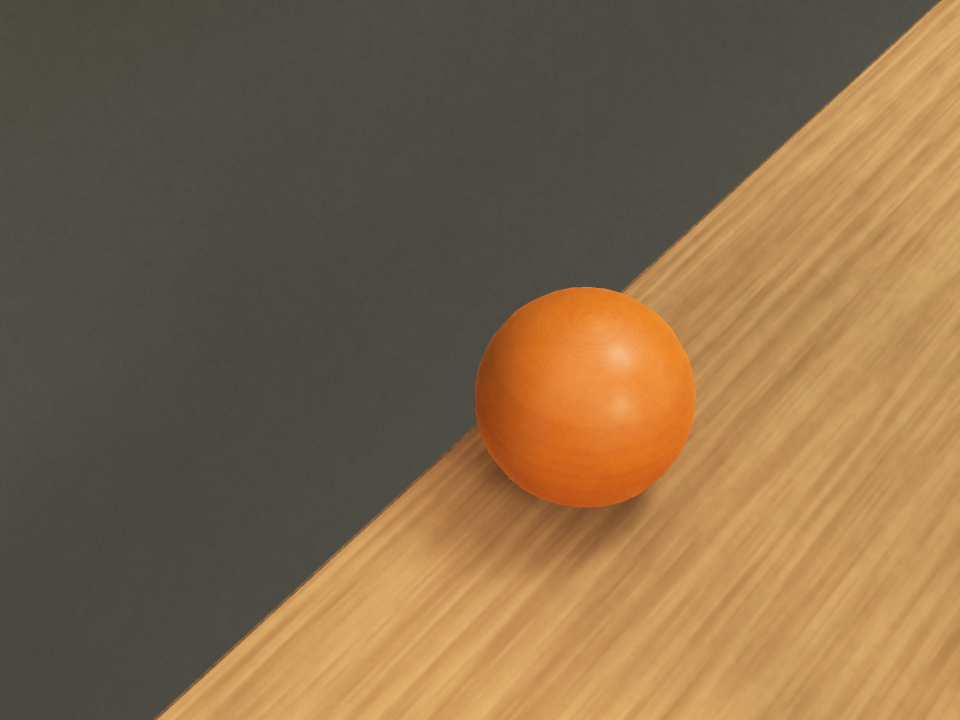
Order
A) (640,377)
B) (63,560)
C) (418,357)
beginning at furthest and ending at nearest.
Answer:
(418,357)
(63,560)
(640,377)

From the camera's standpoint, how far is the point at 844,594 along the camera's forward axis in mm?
428

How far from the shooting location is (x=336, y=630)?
1.364 feet

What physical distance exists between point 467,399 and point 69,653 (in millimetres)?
313

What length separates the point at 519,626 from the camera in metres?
0.42

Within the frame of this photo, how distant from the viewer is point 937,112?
0.60 metres

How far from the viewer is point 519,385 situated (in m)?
0.41

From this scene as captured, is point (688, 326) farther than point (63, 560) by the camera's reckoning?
No

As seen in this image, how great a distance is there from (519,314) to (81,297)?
8.99 inches

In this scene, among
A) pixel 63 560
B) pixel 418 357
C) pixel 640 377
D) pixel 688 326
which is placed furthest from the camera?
pixel 418 357

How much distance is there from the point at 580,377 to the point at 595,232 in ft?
1.81

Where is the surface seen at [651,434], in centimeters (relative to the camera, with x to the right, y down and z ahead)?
(4.9, 2.1, 41.0)

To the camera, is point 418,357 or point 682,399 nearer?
point 682,399

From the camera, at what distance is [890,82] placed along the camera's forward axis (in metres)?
0.62

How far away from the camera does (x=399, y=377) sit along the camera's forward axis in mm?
822

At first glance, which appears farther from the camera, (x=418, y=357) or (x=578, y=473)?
(x=418, y=357)

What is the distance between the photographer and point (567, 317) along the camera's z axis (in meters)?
0.41

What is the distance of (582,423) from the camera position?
404 millimetres

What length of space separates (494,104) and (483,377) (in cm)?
36.8

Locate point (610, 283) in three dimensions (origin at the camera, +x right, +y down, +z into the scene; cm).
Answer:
(9.1, -5.4, 100.6)

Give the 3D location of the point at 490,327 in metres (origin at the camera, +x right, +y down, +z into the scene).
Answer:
(0.006, -0.020, 0.886)

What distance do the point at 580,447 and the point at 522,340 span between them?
0.117ft

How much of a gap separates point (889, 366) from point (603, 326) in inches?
5.36
